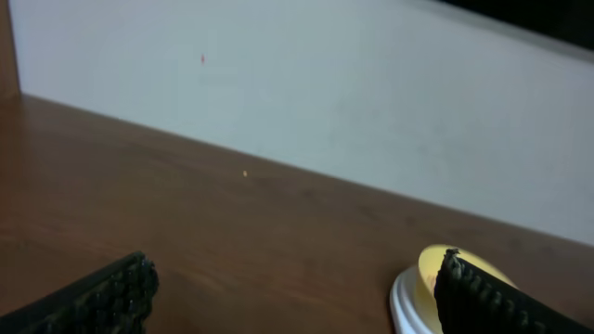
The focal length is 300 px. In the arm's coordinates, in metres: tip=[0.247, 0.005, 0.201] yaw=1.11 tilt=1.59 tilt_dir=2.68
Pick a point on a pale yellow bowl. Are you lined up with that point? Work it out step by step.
Pale yellow bowl: pixel (432, 254)
Spot straight below the gripper: below the image
Offset right in the image ≈ 0.197 m
Offset up in the image ≈ 0.205 m
Image right, in the arm's axes = (cos(yaw), sin(yaw)) = (cos(1.11), sin(1.11)) = (0.445, 0.896)
Image up, in the arm's axes = (-sin(yaw), cos(yaw)) = (-0.896, 0.445)
Move = offset right · image right + offset up · image up = 0.197 · (0.445, 0.896) + 0.205 · (-0.896, 0.445) = (-0.096, 0.268) m
New position = tip + move = (0.247, 0.005) + (-0.096, 0.268) = (0.151, 0.273) m
Length of the move = √((-0.096)² + 0.268²) = 0.285 m
Lined up (within 0.02 m)? 0.285 ≥ 0.02, so no
